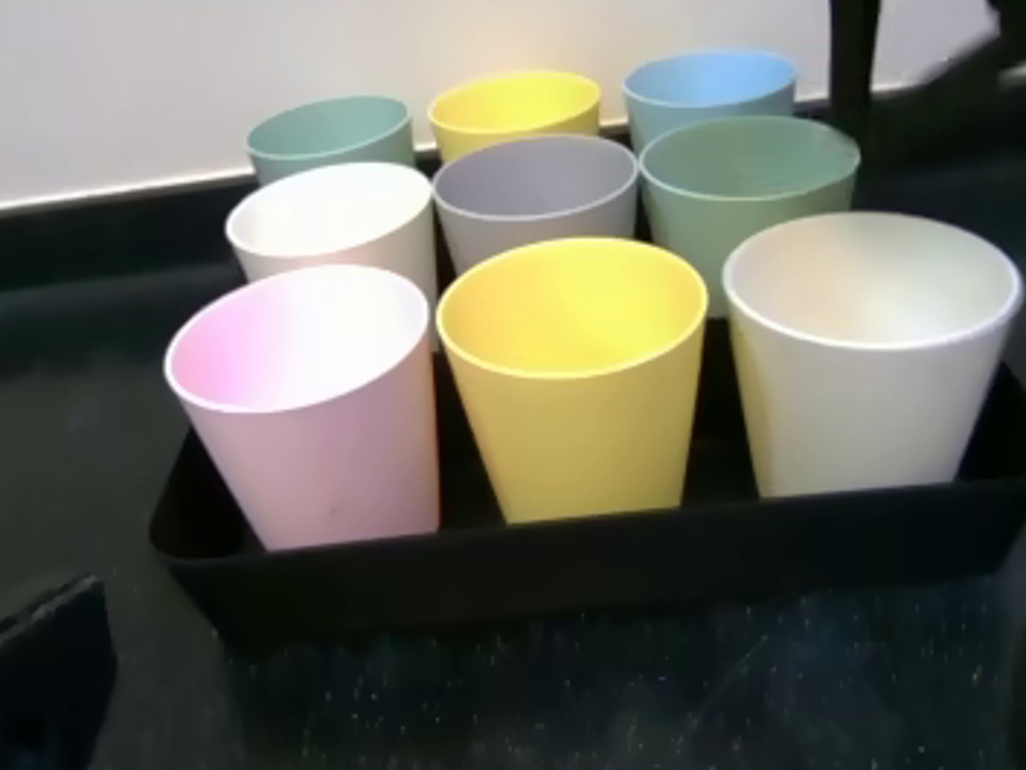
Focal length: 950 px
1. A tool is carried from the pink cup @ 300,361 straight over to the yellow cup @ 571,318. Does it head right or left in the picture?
right
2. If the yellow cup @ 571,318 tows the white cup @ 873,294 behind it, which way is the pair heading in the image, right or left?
left
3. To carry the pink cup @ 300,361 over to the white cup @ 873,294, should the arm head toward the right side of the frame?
yes
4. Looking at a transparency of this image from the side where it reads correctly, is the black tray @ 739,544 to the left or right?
right
